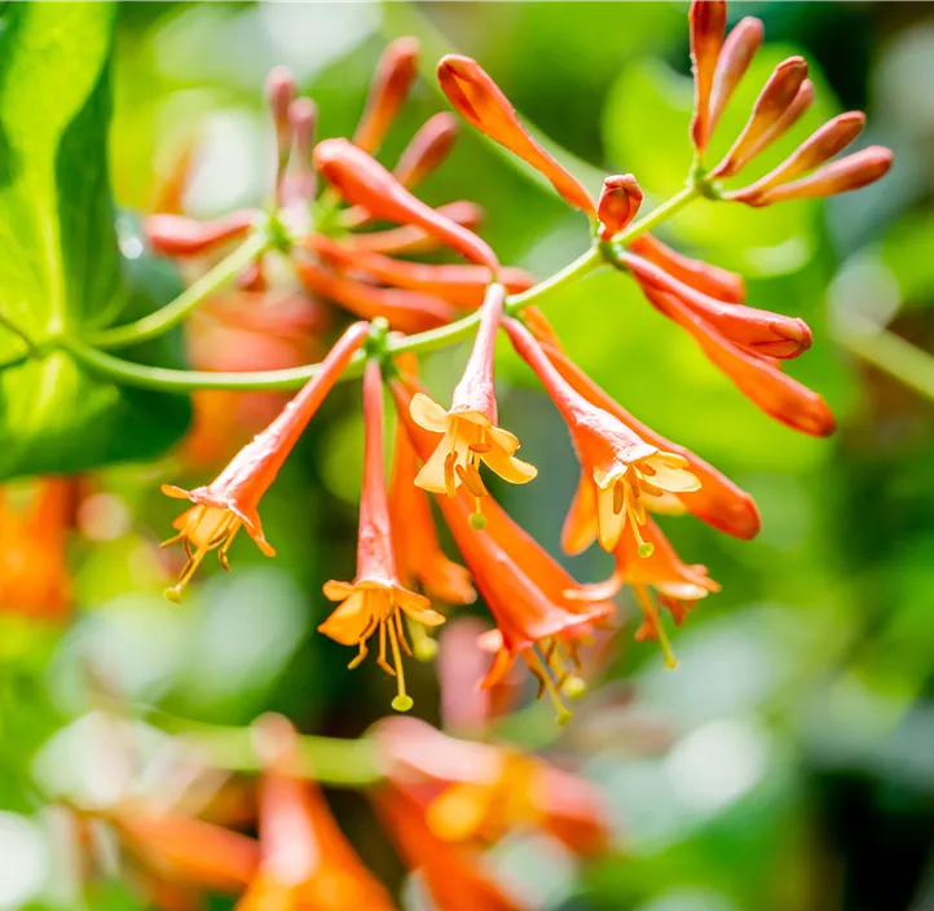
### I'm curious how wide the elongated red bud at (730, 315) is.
Approximately 0.4 centimetres

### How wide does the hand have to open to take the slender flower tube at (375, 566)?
Approximately 0.9 centimetres

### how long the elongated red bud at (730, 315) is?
Approximately 2.7 centimetres

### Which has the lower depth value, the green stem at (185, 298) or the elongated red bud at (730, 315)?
The elongated red bud

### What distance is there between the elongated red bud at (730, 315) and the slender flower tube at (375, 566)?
Approximately 5.8 centimetres

